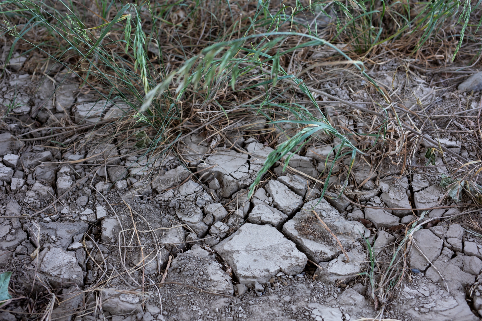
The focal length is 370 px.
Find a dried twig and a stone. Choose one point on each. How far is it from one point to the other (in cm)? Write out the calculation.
Dried twig: pixel (333, 236), depth ≈ 50.4 cm
Stone: pixel (259, 253), depth ≈ 48.9 cm
Difference in the image plane ≈ 10.4 cm
Depth difference = 50.4 - 48.9 = 1.5 cm
Distance = √(difference in the image plane² + depth difference²) = √(10.4² + 1.5²) = 10.5 cm
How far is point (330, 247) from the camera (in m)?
0.496
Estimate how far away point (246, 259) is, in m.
0.483
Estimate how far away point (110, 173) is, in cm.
58.3
